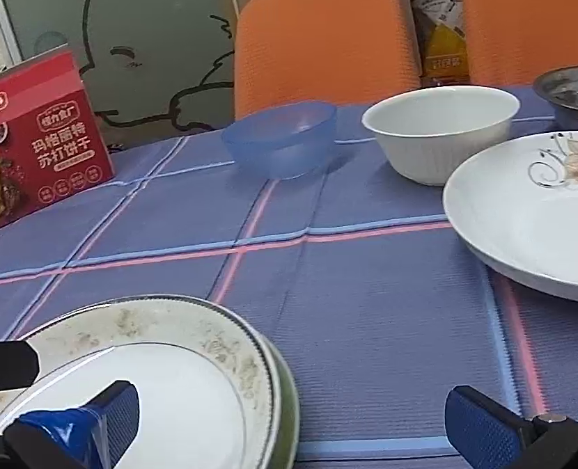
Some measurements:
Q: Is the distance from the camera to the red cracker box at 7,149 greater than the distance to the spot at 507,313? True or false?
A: True.
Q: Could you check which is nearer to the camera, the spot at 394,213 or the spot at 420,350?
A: The spot at 420,350.
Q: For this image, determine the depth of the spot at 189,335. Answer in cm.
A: ~23 cm.
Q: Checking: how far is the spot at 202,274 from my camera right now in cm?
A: ~33 cm.
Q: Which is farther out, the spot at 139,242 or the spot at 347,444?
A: The spot at 139,242.
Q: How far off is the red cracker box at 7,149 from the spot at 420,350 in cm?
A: ~48 cm.
